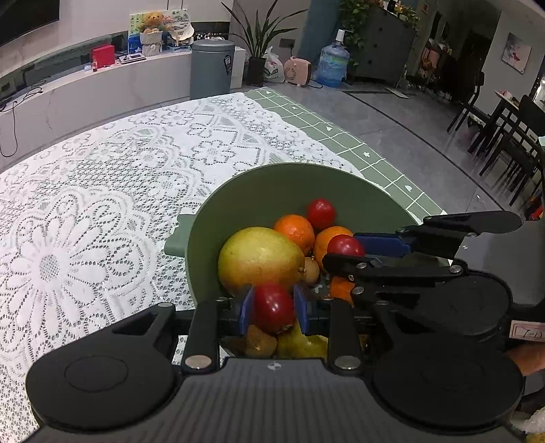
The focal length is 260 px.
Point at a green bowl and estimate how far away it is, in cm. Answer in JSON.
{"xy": [256, 197], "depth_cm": 22.2}
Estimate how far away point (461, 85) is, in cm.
324.1
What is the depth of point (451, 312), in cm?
8.6
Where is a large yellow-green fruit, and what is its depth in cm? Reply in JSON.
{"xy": [256, 256], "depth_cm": 18.5}
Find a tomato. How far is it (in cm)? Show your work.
Pixel: (320, 213)
Opposite edges: (311, 202), (331, 226)
Size in the image = sqrt((331 - 311)**2 + (226 - 202)**2) = 31 px
Real size ~ 3.0 cm
Depth = focal length * real size / size in the image = 260 * 3.0 / 31 = 25.2 cm
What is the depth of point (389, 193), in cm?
37.3
